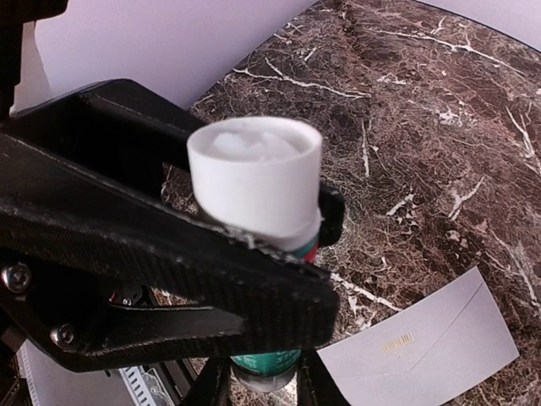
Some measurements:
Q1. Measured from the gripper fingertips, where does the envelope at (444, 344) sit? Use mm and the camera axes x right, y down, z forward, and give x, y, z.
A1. (177, 86, 128)

